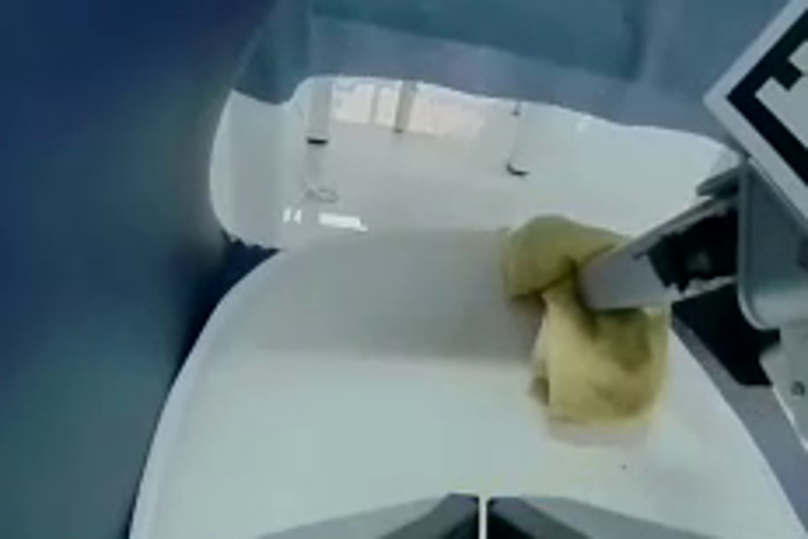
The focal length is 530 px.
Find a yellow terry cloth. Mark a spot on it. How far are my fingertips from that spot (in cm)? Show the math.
Where the fingertips would meet: at (516, 486), depth ≈ 11.0 cm
Yellow terry cloth: at (599, 365), depth ≈ 26.4 cm
Forward = object depth - fingertip depth = 26.4 - 11.0 = 15.4 cm
Right of the fingertips ≈ 5.3 cm
Down from the fingertips ≈ 0.9 cm
Distance = √(forward² + right² + down²) = √(15.4² + 5.3² + 0.9²) = 16.3 cm
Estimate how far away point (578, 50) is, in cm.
42.3
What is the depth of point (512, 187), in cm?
128.3
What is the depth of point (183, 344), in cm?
22.9
